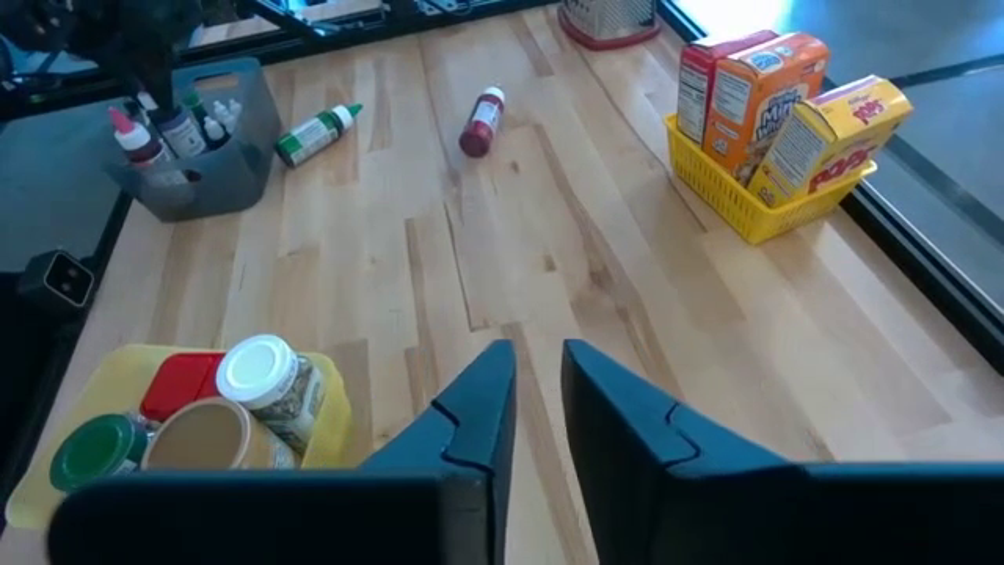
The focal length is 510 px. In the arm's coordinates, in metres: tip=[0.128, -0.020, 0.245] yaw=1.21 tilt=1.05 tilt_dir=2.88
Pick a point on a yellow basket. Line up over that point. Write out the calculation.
Yellow basket: pixel (761, 222)
Going straight down, the gripper lands: below the picture
Error right in the picture ≈ 0.173 m
Error up in the picture ≈ 0.249 m
Picture right, in the arm's axes = (cos(yaw), sin(yaw)) = (cos(1.21), sin(1.21)) = (0.353, 0.936)
Picture up, in the arm's axes = (-sin(yaw), cos(yaw)) = (-0.936, 0.353)
Move = error right × picture right + error up × picture up = 0.173 × (0.353, 0.936) + 0.249 × (-0.936, 0.353) = (-0.172, 0.250) m
New position = tip + move = (0.128, -0.020) + (-0.172, 0.250) = (-0.044, 0.230) m
Length of the move = √((-0.172)² + 0.250²) = 0.303 m
Lined up to begin with (within 0.02 m)? 0.303 ≥ 0.02, so no
